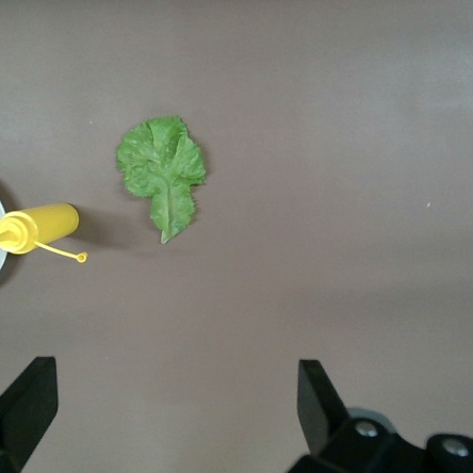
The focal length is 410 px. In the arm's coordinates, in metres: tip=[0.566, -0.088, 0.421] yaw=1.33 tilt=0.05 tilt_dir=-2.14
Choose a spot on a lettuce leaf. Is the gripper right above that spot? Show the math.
Lettuce leaf: at (159, 161)
Going straight down, the gripper lands at: (210, 230)
Gap right in the image ≈ -0.068 m
Gap up in the image ≈ 0.098 m
Image right, in the arm's axes = (cos(yaw), sin(yaw)) = (cos(1.33), sin(1.33)) = (0.238, 0.971)
Image up, in the arm's axes = (-sin(yaw), cos(yaw)) = (-0.971, 0.238)
Move = gap right × image right + gap up × image up = -0.068 × (0.238, 0.971) + 0.098 × (-0.971, 0.238) = (-0.111, -0.043) m
Target = tip + move = (0.566, -0.088) + (-0.111, -0.043) = (0.455, -0.131) m
Distance to move = √((-0.111)² + (-0.043)²) = 0.119 m
Lined up (within 0.02 m)? 0.119 ≥ 0.02, so no
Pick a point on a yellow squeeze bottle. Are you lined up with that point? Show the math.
Yellow squeeze bottle: at (25, 230)
Going straight down, the gripper lands at: (210, 230)
Gap right in the image ≈ -0.196 m
Gap up in the image ≈ 0.021 m
Image right, in the arm's axes = (cos(yaw), sin(yaw)) = (cos(1.33), sin(1.33)) = (0.238, 0.971)
Image up, in the arm's axes = (-sin(yaw), cos(yaw)) = (-0.971, 0.238)
Move = gap right × image right + gap up × image up = -0.196 × (0.238, 0.971) + 0.021 × (-0.971, 0.238) = (-0.067, -0.185) m
Target = tip + move = (0.566, -0.088) + (-0.067, -0.185) = (0.499, -0.273) m
Distance to move = √((-0.067)² + (-0.185)²) = 0.197 m
Lined up (within 0.02 m)? 0.197 ≥ 0.02, so no
